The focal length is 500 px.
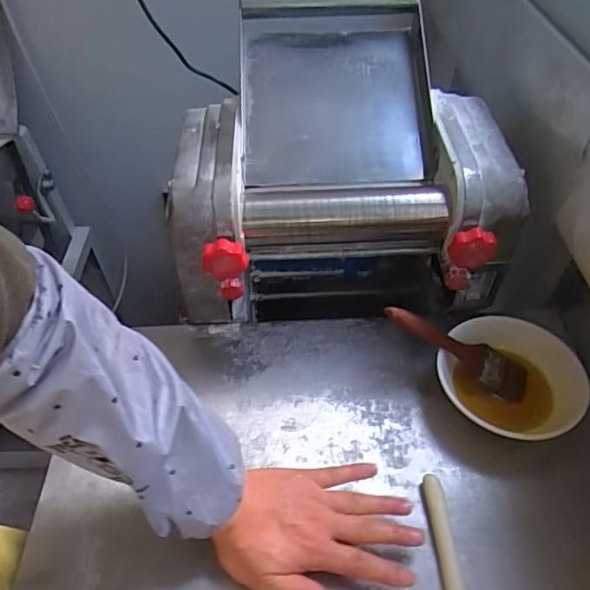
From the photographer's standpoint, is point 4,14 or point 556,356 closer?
point 556,356

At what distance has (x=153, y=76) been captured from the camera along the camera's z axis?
0.875 metres

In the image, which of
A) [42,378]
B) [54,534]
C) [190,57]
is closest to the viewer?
[42,378]

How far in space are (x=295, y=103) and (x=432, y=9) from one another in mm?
478

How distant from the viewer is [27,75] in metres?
1.032

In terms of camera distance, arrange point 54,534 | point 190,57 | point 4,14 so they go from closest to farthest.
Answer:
1. point 54,534
2. point 190,57
3. point 4,14

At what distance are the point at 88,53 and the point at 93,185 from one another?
40.8cm

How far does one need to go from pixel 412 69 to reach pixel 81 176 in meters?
0.905

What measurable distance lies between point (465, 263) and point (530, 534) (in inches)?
10.51

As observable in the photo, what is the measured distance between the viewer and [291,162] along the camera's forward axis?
23.93 inches

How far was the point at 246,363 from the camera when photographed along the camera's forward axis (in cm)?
59.7

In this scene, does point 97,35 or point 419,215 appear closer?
point 419,215

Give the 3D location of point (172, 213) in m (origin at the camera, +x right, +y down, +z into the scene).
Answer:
(-0.123, -0.082, 0.506)

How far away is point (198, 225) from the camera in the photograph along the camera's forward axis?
51.0 cm

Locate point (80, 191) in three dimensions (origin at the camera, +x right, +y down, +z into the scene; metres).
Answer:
(-0.546, -0.263, 1.287)

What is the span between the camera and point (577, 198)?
506 mm

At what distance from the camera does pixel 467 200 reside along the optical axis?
516 millimetres

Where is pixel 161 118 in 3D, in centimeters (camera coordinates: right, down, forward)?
(-25.7, -34.0, 98.2)

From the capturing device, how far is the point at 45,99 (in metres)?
1.063

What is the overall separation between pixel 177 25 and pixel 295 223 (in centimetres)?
41.0

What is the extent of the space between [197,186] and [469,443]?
389mm

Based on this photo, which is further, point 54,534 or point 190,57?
point 190,57

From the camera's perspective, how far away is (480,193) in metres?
0.514
